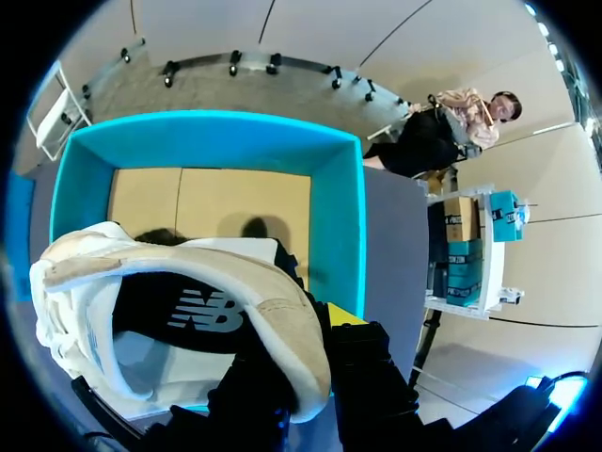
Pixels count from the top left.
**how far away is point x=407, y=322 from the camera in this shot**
roughly 40.4 cm

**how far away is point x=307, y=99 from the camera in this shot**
roughly 120.8 cm

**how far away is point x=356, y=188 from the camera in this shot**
roughly 19.7 cm

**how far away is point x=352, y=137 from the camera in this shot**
roughly 19.6 cm

